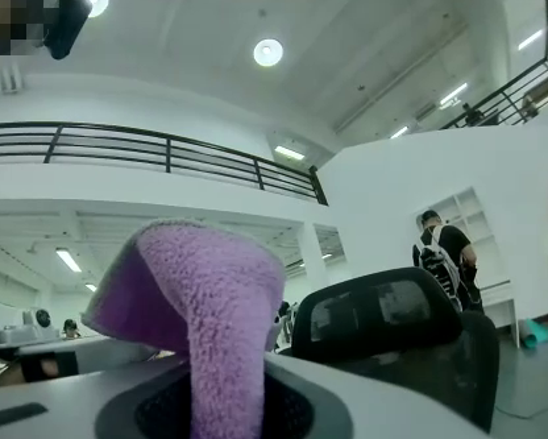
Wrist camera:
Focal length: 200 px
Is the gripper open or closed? Closed on the cloth
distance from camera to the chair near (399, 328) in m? Approx. 0.30 m.
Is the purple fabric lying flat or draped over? Draped over
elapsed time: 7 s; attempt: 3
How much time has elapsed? 7 s
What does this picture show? A low, wide-angle view of a bright two-level indoor space, with a fuzzy purple cloth held up close to the camera, a black chair behind it and a person wearing a backpack.
